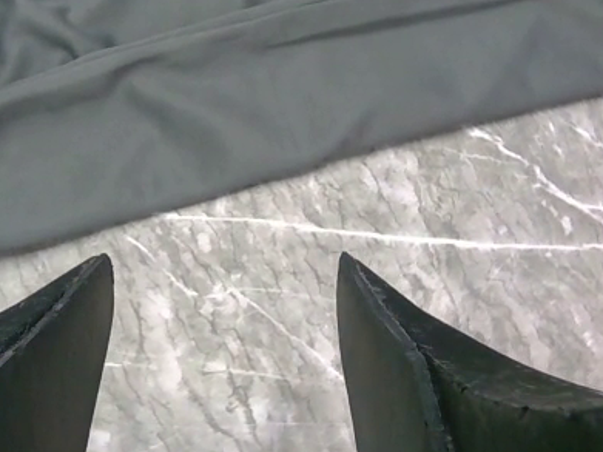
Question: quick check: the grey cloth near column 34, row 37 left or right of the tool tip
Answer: That's left.

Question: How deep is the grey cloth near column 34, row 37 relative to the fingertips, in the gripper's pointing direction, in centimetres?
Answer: About 18.4 cm along the axis.

